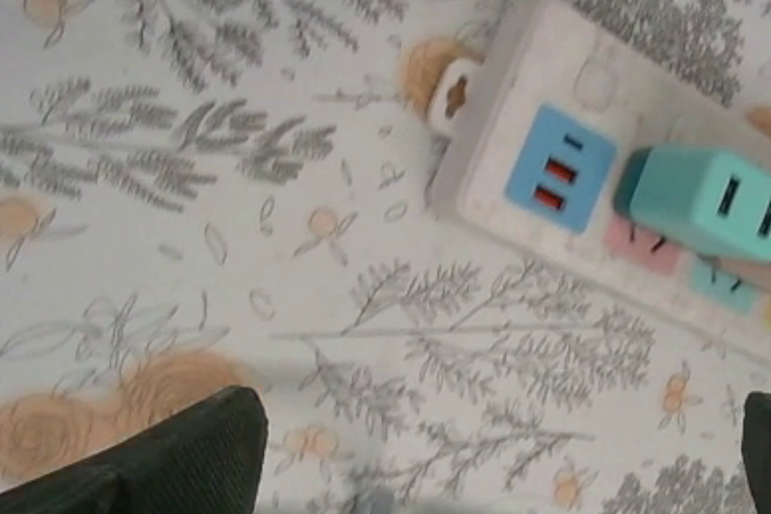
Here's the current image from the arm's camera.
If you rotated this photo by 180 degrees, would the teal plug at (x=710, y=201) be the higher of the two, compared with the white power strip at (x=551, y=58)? yes
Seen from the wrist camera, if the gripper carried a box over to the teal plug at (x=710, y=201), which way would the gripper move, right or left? right
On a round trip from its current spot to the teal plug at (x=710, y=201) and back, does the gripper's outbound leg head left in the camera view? no
